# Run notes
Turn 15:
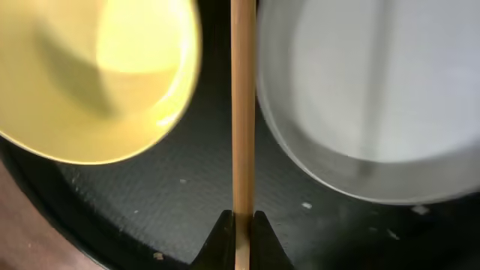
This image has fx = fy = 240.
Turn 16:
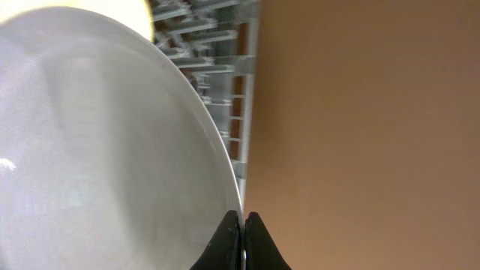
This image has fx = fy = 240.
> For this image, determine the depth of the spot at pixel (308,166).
46.9cm
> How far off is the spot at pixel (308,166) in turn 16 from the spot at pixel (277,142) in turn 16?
7.5cm
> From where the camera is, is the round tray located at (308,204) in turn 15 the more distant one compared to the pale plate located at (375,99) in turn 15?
yes
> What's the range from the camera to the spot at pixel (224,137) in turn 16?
45.4cm
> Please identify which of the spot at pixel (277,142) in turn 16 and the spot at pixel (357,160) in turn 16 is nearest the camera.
the spot at pixel (357,160) in turn 16
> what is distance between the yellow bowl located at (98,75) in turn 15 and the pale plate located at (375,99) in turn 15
17.9cm
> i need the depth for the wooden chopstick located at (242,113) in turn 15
8.3cm
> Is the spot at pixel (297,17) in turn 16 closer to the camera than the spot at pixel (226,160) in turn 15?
no
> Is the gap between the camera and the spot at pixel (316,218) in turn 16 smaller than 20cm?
no
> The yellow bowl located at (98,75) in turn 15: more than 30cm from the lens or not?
no
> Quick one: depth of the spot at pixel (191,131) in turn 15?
16.7cm
